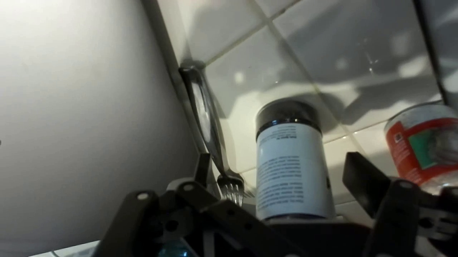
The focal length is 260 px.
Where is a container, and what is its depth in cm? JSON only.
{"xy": [293, 185], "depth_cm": 14.3}
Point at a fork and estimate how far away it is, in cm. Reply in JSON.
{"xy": [231, 183], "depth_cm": 26.2}
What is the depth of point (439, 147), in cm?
15.3
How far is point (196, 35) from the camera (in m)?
0.15
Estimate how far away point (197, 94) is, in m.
0.18
